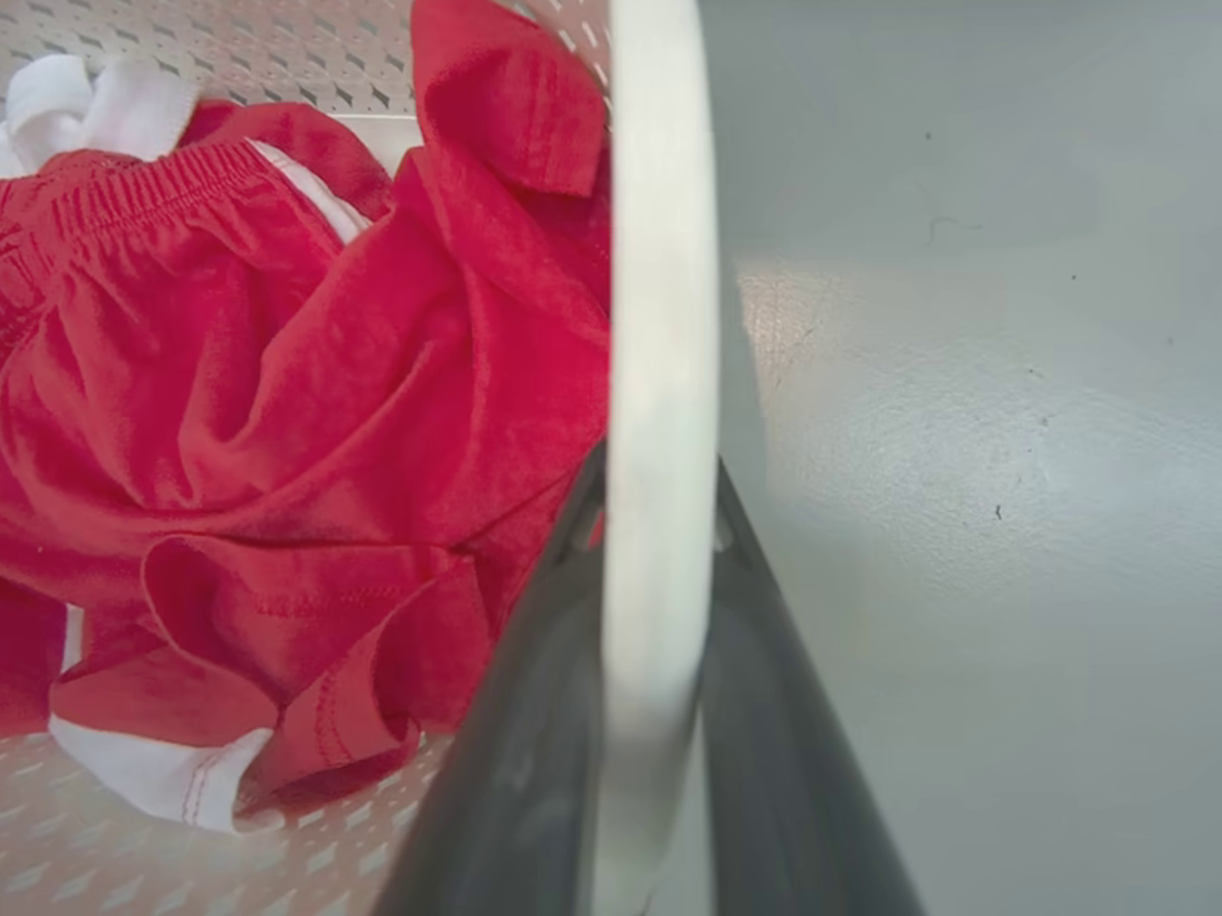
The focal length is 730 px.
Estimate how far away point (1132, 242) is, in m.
0.223
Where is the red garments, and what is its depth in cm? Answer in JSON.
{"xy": [221, 440], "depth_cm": 17.0}
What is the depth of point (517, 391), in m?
0.178
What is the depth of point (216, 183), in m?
0.174
